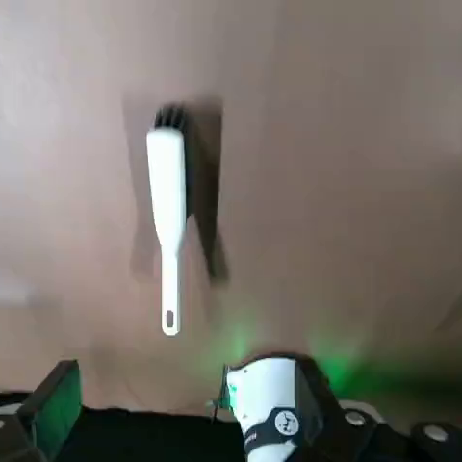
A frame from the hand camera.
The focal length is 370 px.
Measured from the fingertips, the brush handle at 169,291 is 13.4 inches away.
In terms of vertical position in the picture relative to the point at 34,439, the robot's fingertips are further up.
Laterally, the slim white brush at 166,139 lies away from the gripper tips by 1.6 inches to the left.
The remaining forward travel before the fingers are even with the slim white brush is 9.9 inches.
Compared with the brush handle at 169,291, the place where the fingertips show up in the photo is lower.
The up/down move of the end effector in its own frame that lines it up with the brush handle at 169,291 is 2.4 inches down.
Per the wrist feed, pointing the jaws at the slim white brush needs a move up.
